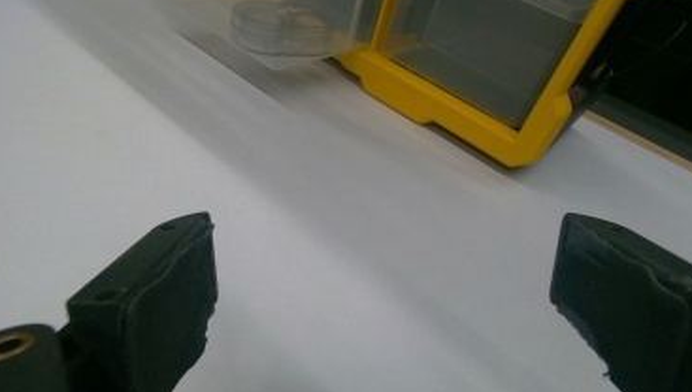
camera to point (419, 355) distance pls
Give it in inches.
Answer:
5.9 inches
Which is closer: point (626, 8), point (672, 66)?
Answer:
point (626, 8)
What is the depth value of point (76, 59)? Give it in inches.
Answer:
9.5 inches
Where along the depth axis is point (366, 121), counting from the camera? Give it in inches.
Answer:
10.6 inches
What's the camera depth reading for point (361, 36)? Give it in inches.
Answer:
11.1 inches
What distance is point (402, 147) from the camera at? Give it in inches.
Answer:
10.1 inches
